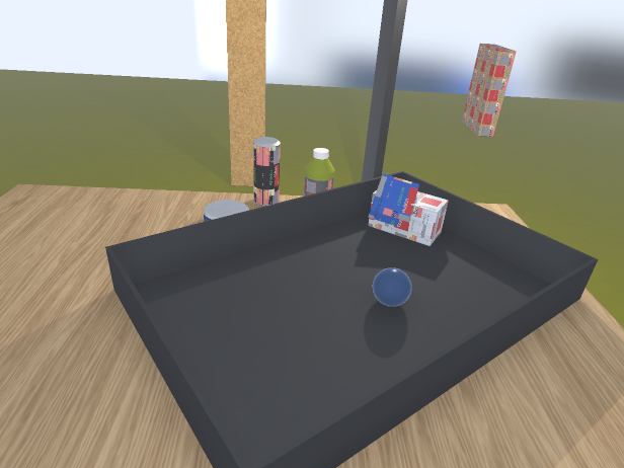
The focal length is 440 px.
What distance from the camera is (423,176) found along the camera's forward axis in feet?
9.19

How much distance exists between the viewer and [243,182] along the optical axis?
8.182 feet

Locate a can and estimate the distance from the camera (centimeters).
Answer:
[265,170], 88.0 centimeters

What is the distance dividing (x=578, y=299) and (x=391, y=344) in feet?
1.12

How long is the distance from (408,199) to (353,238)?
124 millimetres

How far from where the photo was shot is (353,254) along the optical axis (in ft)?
2.53

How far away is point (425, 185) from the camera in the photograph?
0.89 metres

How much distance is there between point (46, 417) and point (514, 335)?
0.56m

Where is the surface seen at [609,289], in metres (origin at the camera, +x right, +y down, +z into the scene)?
(1.227, 0.228, 1.833)

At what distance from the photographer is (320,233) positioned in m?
0.83

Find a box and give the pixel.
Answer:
(394,201)

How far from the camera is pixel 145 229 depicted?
0.81 metres

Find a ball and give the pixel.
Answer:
[392, 287]

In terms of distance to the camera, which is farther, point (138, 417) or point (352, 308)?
point (352, 308)

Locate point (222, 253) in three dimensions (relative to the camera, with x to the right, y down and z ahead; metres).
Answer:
(-0.150, 0.033, 0.737)

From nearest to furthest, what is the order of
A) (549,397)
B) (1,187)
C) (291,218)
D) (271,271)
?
(549,397)
(271,271)
(291,218)
(1,187)

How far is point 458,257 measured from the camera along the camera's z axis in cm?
78.5

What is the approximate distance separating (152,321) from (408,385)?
285 millimetres

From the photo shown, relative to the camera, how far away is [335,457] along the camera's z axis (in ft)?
1.39

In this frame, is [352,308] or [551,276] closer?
[352,308]
